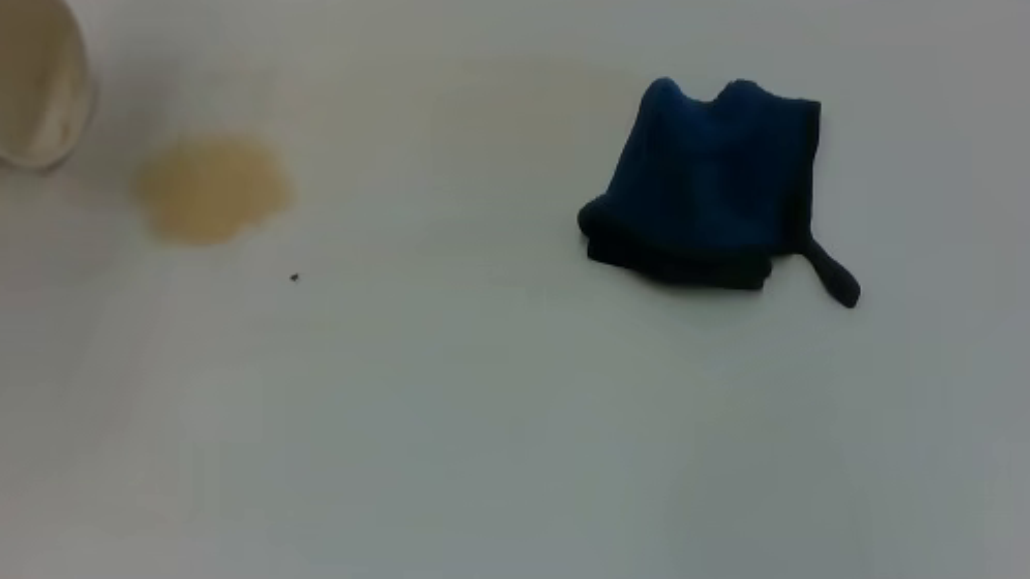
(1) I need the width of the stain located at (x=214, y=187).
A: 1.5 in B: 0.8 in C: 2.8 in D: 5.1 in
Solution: C
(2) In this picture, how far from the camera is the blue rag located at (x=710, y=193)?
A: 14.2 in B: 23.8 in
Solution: B
